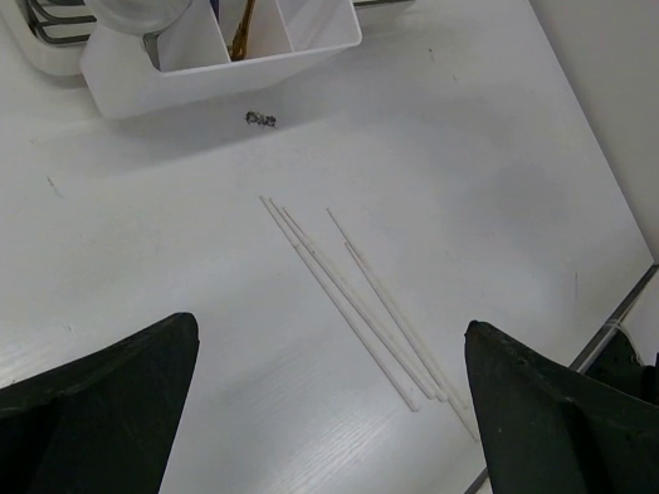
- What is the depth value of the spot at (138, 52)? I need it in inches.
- Approximately 10.2 inches.
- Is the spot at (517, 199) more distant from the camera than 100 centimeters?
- No.
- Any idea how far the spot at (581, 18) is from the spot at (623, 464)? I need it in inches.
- Approximately 32.6 inches.
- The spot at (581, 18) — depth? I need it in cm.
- Approximately 72.4 centimeters.
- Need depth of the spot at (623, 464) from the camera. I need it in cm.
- Approximately 6.1 centimeters.
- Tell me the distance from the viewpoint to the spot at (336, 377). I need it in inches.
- Approximately 15.9 inches.
